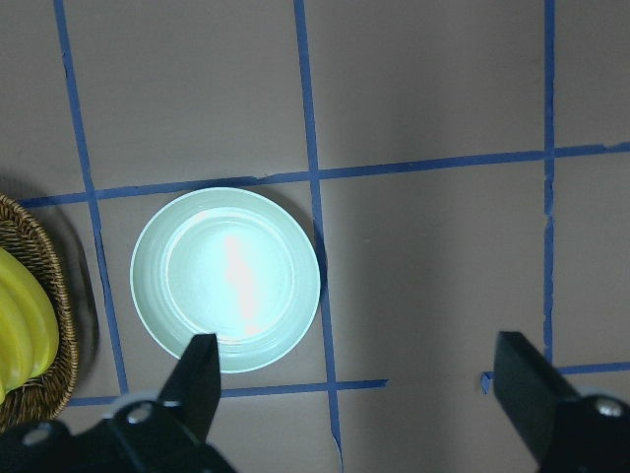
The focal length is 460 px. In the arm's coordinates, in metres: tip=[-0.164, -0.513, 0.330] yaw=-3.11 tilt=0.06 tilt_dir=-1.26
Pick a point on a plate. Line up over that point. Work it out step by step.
Plate: at (223, 263)
Where the gripper would land: (346, 225)
Gap right in the picture ≈ -0.129 m
Gap up in the picture ≈ -0.038 m
Picture right, in the arm's axes = (cos(yaw), sin(yaw)) = (cos(-3.11), sin(-3.11)) = (-1.000, -0.032)
Picture up, in the arm's axes = (-sin(yaw), cos(yaw)) = (0.032, -1.000)
Move = gap right × picture right + gap up × picture up = -0.129 × (-1.000, -0.032) + (-0.038) × (0.032, -1.000) = (0.128, 0.042) m
Target = tip + move = (-0.164, -0.513) + (0.128, 0.042) = (-0.036, -0.471) m
Length of the move = √(0.128² + 0.042²) = 0.135 m
Already lined up (within 0.02 m)? 0.135 ≥ 0.02, so no
